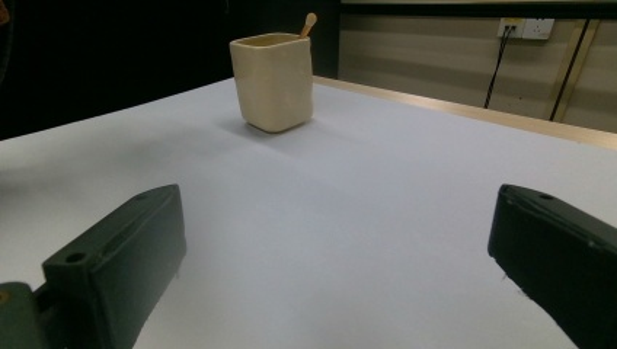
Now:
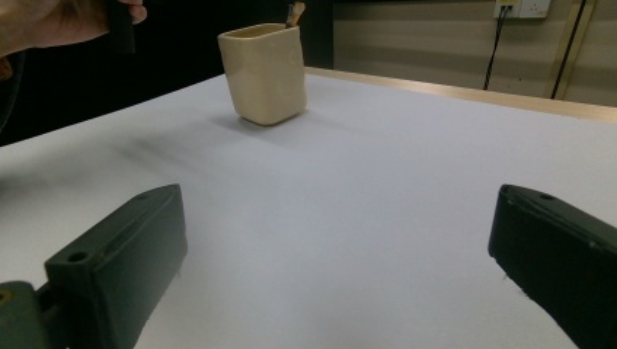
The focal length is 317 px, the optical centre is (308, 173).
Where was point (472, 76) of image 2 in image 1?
[473, 92]
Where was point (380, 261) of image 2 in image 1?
[381, 272]
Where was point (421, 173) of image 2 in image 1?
[423, 188]
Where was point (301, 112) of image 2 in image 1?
[307, 121]
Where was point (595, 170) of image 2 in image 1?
[592, 194]
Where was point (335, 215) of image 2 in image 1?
[338, 225]
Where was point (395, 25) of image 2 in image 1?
[400, 38]
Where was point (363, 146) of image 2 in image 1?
[366, 158]
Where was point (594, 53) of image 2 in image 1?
[594, 77]
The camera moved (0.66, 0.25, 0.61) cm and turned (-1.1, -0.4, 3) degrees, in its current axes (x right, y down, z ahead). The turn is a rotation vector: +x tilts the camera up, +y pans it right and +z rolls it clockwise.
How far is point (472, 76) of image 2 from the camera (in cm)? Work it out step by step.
In image 1: (473, 92)
Lens distortion: small
Without the rotation = (473, 92) rotated by (1.1, 0.4, -3) degrees = (472, 76)
Parallax in x = 472 - 472 = 0 px, too small to triangulate
Estimated depth: about 140.2 cm
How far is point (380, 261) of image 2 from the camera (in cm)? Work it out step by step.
In image 1: (381, 272)
Lens distortion: small
Without the rotation = (381, 272) rotated by (1.1, 0.4, -3) degrees = (388, 262)
Parallax in x = 388 - 380 = 8 px, too small to triangulate
Estimated depth: about 21.0 cm
